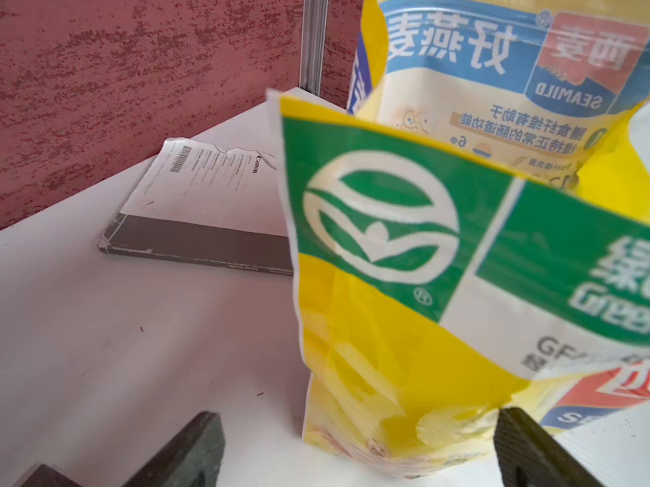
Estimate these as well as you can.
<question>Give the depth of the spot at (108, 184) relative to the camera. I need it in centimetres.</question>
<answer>42 cm</answer>
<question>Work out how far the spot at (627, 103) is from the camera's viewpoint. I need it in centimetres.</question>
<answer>14 cm</answer>
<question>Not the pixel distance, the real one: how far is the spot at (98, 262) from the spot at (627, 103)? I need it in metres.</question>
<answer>0.42 m</answer>
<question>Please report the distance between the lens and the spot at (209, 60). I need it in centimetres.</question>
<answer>50 cm</answer>
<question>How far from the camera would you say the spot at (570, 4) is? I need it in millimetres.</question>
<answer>131 mm</answer>
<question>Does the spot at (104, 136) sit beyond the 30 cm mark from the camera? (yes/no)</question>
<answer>Yes</answer>
